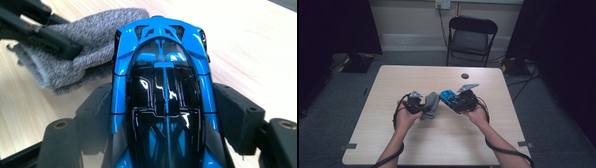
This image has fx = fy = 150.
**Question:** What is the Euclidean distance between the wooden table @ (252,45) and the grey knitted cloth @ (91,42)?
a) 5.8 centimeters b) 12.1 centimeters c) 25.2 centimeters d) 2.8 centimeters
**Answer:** c

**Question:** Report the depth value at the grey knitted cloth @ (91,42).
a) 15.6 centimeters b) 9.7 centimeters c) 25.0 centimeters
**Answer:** a

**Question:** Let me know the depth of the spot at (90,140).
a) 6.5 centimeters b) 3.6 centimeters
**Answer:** a

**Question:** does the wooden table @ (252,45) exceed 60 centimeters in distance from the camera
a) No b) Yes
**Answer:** a

